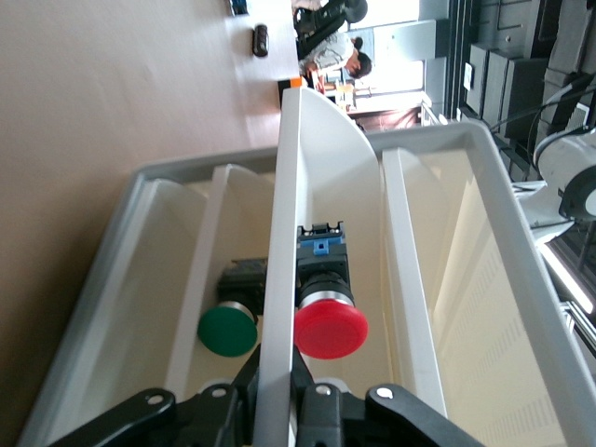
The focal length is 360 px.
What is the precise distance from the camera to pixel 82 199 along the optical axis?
25.4 cm

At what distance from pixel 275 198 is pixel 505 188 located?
0.145 metres

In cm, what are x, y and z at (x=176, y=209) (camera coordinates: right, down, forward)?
(-11.1, -1.7, 32.2)

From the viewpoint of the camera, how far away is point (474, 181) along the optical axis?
25.5 cm

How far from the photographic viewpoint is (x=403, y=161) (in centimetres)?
27.4

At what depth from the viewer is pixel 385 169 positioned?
0.262 metres

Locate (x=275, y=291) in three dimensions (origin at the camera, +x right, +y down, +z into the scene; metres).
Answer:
(-0.012, 0.030, 0.167)

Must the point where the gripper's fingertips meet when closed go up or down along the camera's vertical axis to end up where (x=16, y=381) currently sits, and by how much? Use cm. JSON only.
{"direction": "down", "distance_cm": 2.3}

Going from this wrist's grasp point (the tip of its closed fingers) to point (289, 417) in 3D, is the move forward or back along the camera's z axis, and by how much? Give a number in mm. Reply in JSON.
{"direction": "back", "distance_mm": 34}

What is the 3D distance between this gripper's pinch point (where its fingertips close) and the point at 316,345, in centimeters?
3.2

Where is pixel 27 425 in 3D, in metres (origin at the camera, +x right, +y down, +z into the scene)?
(-0.153, 0.110, 0.201)

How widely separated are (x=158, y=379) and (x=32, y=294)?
11.5 cm

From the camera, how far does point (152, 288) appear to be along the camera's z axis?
0.286 m

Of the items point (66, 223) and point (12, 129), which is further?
point (66, 223)

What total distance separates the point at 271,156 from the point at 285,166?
75mm

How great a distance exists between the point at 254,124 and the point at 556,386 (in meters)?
0.633

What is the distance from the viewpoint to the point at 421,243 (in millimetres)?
341

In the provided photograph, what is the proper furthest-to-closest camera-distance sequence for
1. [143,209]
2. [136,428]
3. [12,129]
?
[143,209]
[12,129]
[136,428]

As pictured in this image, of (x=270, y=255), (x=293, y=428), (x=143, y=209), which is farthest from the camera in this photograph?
(x=143, y=209)

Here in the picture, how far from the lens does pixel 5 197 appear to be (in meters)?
0.199

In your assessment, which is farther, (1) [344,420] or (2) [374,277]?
(2) [374,277]

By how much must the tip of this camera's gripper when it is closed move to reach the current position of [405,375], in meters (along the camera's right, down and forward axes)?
(0.065, 0.015, 0.023)

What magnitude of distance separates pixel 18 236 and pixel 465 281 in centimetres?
32.7

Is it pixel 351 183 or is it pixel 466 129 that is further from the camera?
pixel 351 183

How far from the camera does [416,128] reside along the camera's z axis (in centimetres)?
26.9

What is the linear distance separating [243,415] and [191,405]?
0.020 meters

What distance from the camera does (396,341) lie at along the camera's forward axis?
20.4cm
